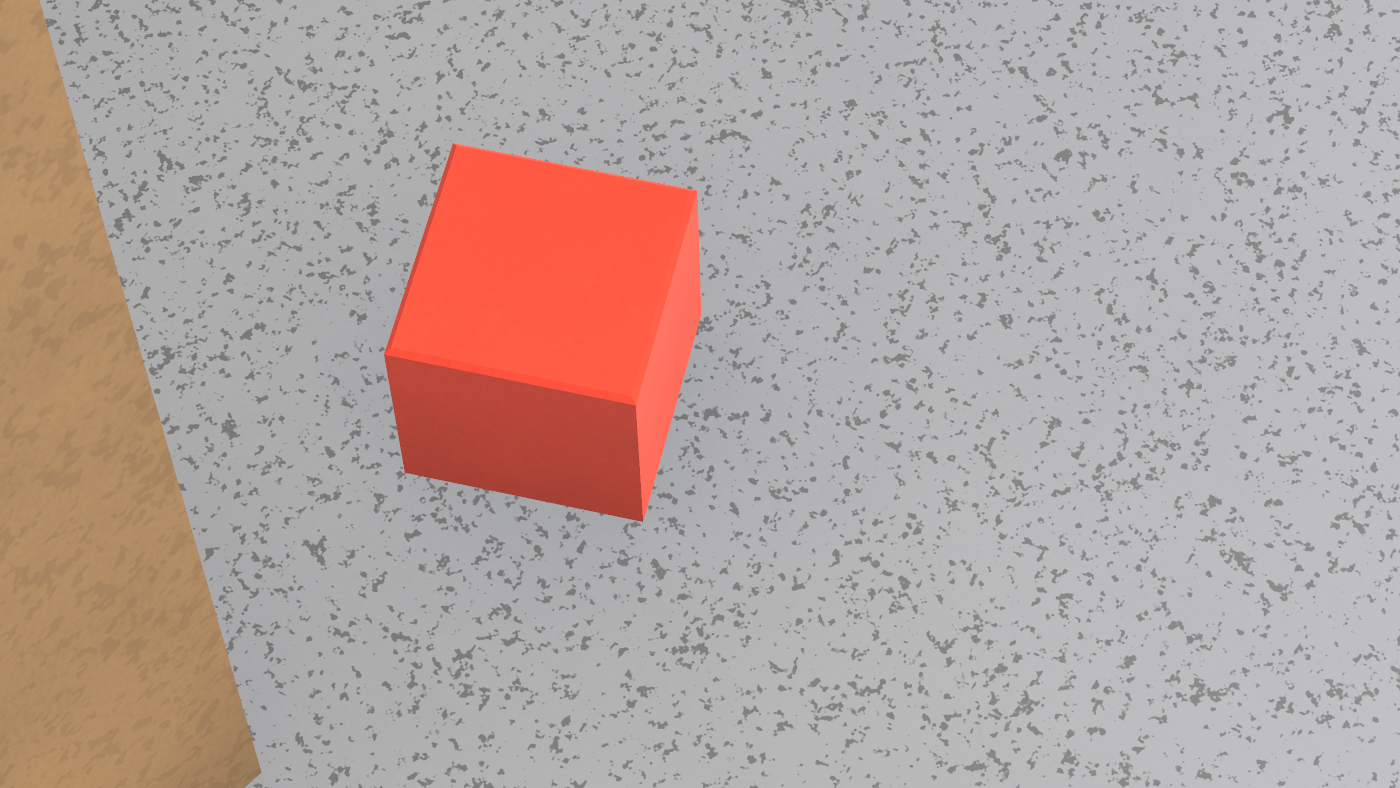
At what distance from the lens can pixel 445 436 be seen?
49.1cm

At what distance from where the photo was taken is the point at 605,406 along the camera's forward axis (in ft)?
1.554

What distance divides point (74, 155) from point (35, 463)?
44mm

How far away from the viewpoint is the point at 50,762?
0.434 meters

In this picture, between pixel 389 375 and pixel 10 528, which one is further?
pixel 389 375

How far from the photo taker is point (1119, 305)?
515 millimetres

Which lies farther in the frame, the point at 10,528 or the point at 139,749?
the point at 139,749

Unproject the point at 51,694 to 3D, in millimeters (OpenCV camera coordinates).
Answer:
(-73, 34, 424)

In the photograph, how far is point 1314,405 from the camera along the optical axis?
50.7 centimetres

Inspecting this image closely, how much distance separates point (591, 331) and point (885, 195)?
6.6 cm

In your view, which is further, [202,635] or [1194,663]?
[1194,663]

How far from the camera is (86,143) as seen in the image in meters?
0.531

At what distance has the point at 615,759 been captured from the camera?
1.583ft

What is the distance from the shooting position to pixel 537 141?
530mm

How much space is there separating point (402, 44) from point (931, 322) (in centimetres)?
8.8

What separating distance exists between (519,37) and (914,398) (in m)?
0.081

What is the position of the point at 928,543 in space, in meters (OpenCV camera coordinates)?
(0.030, 0.020, 0.497)
